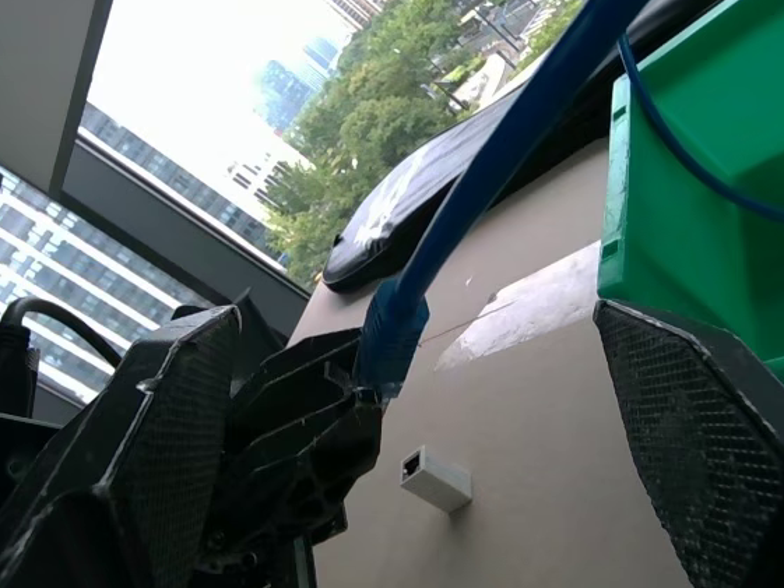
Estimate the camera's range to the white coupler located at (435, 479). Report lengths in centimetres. The distance from the camera to the white coupler located at (435, 479) is 30.7cm.
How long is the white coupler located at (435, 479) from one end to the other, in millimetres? The longest visible dimension of the white coupler located at (435, 479) is 43mm.
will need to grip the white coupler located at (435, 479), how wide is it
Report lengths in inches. To grasp the white coupler located at (435, 479), the gripper must open about 1.0in.
